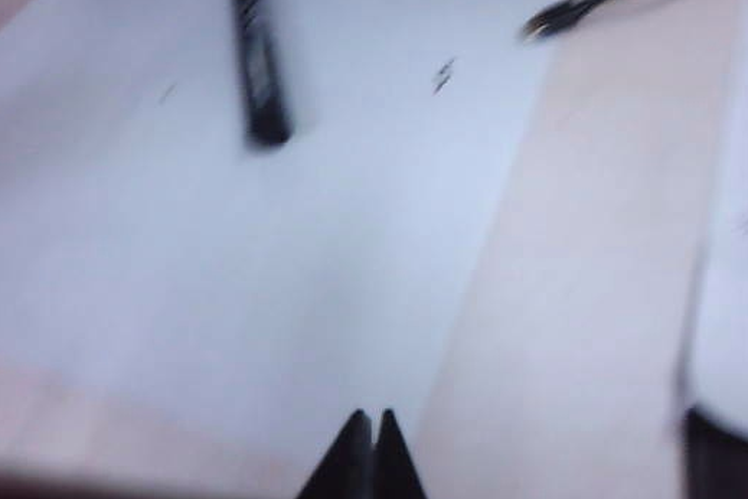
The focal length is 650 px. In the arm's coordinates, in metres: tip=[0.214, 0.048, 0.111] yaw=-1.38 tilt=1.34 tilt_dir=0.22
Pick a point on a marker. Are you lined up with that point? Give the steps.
Marker: pixel (260, 52)
Going straight down, the gripper lands: below the image
Error right in the image ~ -0.085 m
Error up in the image ~ 0.198 m
Image right, in the arm's axes = (cos(yaw), sin(yaw)) = (cos(-1.38), sin(-1.38)) = (0.190, -0.982)
Image up, in the arm's axes = (-sin(yaw), cos(yaw)) = (0.982, 0.190)
Move = error right * image right + error up * image up = -0.085 * (0.190, -0.982) + 0.198 * (0.982, 0.190) = (0.178, 0.121) m
New position = tip + move = (0.214, 0.048) + (0.178, 0.121) = (0.392, 0.169) m
Length of the move = sqrt(0.178**2 + 0.121**2) = 0.215 m
Lined up (within 0.02 m)? 0.215 >= 0.02, so no
